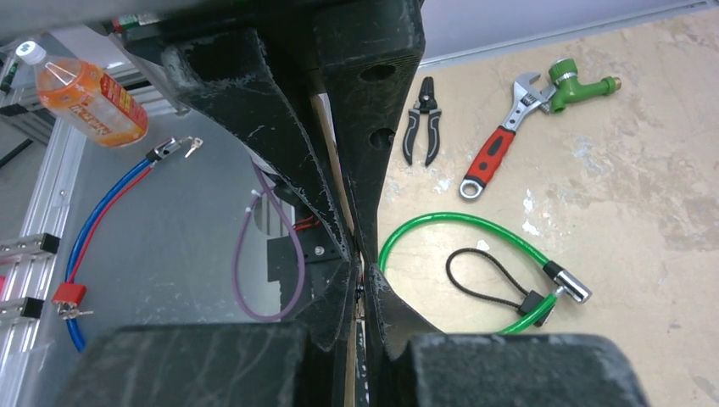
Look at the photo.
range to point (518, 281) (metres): 0.478
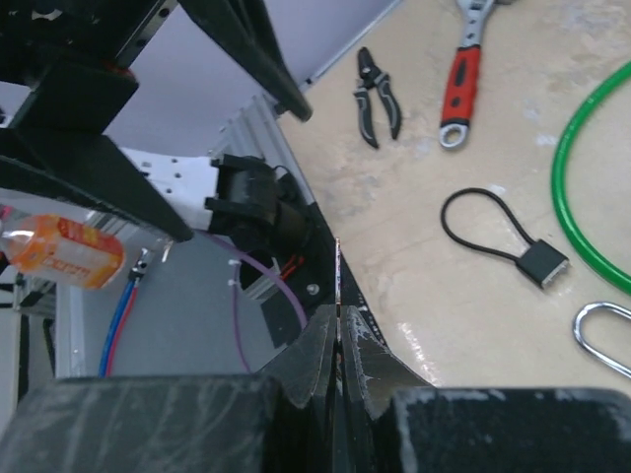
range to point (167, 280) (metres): 0.694
